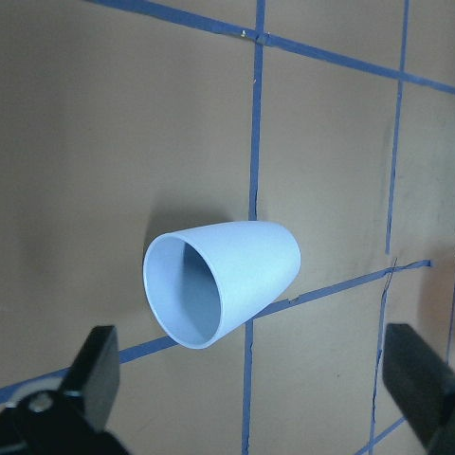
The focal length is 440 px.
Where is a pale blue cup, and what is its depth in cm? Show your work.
Location: (186, 289)
Endpoints: (153, 311), (282, 225)
Span in the image = √((282 − 153)² + (311 − 225)²) = 155 px
Real span ≈ 11.3 cm
Distance = focal length × real span ÷ span in the image = 440 × 11.3 ÷ 155 = 32.1 cm
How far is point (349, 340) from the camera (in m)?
0.508
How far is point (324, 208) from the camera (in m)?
0.456
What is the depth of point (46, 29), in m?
0.252
